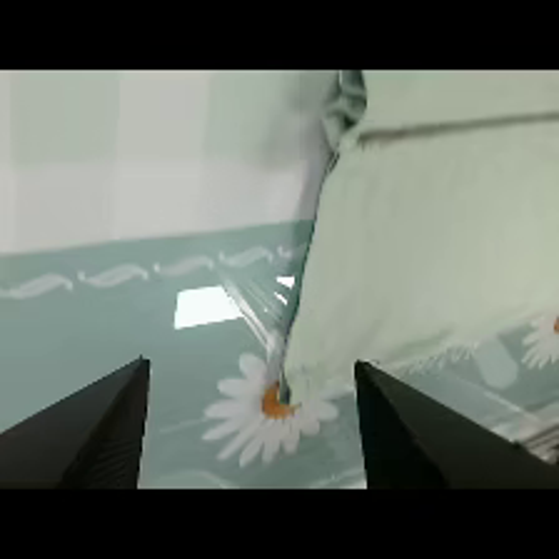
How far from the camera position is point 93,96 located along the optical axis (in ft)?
0.747

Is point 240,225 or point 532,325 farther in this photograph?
point 532,325

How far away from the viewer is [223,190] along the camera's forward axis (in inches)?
10.95

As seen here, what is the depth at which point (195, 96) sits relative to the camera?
0.248m

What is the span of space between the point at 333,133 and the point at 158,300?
0.118m

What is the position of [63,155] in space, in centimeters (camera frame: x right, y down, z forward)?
(-7.7, -5.2, 23.3)

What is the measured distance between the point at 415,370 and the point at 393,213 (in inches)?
6.03

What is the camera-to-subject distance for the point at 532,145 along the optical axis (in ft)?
1.240

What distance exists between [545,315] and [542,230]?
106 mm

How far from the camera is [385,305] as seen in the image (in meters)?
0.387

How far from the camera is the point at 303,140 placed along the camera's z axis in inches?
11.28

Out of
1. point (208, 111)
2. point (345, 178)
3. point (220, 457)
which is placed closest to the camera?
point (208, 111)

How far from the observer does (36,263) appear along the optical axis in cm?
25.0

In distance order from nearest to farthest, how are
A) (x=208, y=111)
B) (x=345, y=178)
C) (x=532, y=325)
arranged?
(x=208, y=111), (x=345, y=178), (x=532, y=325)

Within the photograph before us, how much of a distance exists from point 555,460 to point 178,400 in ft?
1.833

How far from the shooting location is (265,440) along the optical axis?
39.6cm

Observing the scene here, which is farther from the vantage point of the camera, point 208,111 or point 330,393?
point 330,393

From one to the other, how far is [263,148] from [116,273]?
8.8cm

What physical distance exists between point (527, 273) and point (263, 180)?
0.271m

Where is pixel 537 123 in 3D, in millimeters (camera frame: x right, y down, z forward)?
(171, -102, 369)

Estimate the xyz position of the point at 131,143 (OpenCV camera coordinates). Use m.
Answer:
(-0.053, -0.060, 0.244)

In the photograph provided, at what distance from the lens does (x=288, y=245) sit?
316mm

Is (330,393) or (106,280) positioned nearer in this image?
(106,280)
